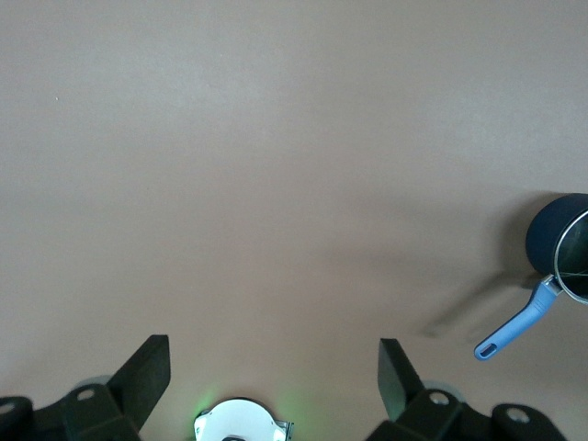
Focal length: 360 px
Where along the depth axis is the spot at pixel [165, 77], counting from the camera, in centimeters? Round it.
I'd estimate 58 centimetres.

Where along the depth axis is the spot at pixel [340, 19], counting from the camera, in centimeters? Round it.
I'd estimate 55 centimetres.

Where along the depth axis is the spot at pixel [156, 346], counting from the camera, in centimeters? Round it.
I'd estimate 14 centimetres.

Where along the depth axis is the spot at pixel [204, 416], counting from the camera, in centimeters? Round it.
I'd estimate 71 centimetres.

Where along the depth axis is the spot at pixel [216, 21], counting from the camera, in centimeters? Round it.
I'd estimate 56 centimetres.

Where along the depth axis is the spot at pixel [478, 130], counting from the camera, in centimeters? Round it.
I'd estimate 58 centimetres.

